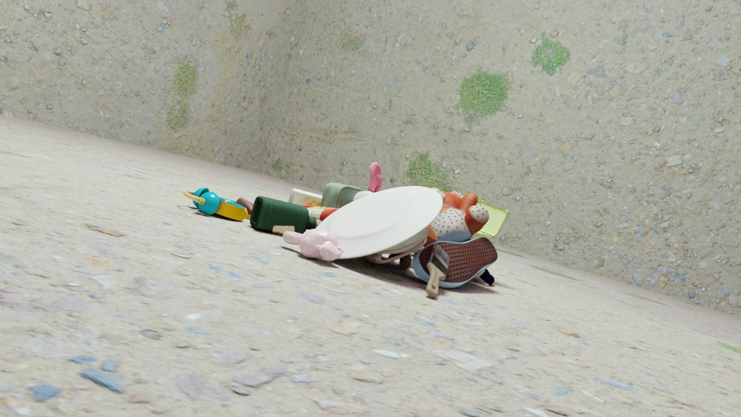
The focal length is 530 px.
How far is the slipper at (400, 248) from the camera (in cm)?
96.3
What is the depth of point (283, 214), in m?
0.980
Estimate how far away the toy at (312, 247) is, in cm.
84.5
